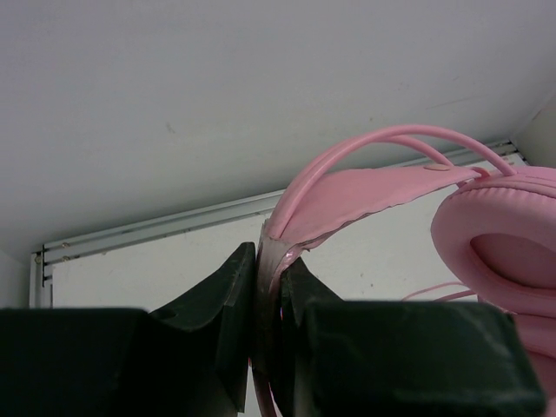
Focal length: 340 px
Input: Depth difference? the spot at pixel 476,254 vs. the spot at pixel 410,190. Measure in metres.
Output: Depth difference is 0.074 m.
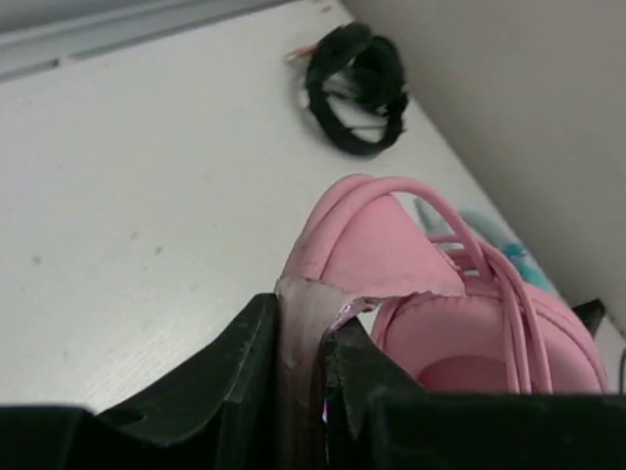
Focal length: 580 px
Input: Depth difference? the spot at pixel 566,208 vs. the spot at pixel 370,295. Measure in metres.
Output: Depth difference is 0.809 m.
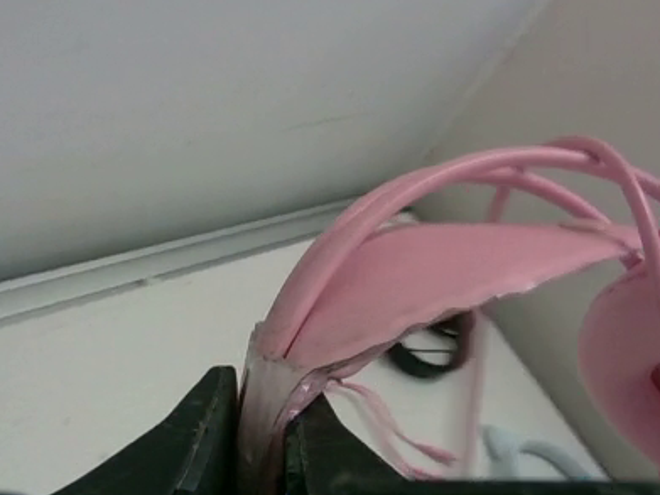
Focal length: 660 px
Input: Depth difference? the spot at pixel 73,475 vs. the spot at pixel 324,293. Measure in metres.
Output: Depth difference is 0.438 m.
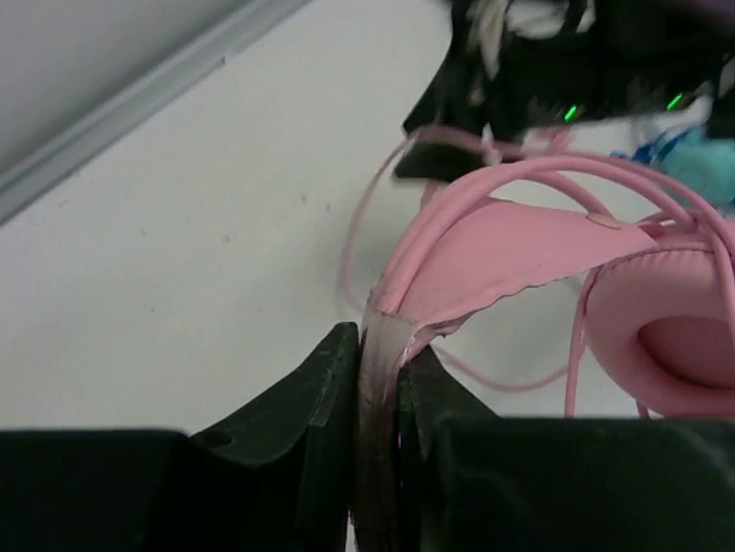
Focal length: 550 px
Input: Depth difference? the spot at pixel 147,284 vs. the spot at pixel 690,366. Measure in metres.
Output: Depth difference is 0.326 m.
